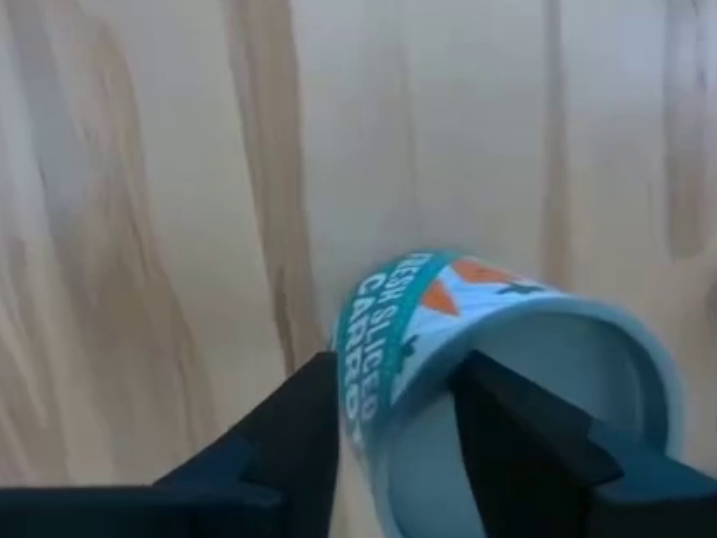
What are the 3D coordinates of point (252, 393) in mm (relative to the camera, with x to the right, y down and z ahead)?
(-29, 34, 154)

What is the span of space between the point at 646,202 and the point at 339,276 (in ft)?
0.319

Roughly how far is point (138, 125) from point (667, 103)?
0.485ft

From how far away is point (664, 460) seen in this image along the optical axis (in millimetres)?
64

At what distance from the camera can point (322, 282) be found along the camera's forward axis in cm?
15.2

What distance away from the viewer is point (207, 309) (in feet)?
0.479

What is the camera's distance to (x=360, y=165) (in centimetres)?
14.8

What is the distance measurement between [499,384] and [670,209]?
11.9 centimetres

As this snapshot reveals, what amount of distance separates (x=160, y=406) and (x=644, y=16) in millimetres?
172

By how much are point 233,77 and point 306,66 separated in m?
0.018

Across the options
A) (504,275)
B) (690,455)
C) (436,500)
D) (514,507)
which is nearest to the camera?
(514,507)

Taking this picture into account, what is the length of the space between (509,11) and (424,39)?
2.5 centimetres

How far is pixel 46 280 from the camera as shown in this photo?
0.135 m

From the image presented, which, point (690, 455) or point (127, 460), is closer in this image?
point (127, 460)

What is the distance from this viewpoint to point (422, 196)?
6.08 inches

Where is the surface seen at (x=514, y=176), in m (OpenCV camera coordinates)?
(0.044, -0.026, 0.160)

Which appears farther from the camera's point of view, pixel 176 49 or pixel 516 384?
pixel 176 49

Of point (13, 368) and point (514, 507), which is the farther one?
point (13, 368)

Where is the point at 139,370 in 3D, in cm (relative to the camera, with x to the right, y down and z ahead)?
(-5.7, 2.7, 14.5)

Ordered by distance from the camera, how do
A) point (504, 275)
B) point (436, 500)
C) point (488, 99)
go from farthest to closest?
point (488, 99) > point (504, 275) > point (436, 500)

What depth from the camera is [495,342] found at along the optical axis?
113 millimetres

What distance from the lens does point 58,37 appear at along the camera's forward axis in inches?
4.93

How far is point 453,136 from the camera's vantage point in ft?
0.502
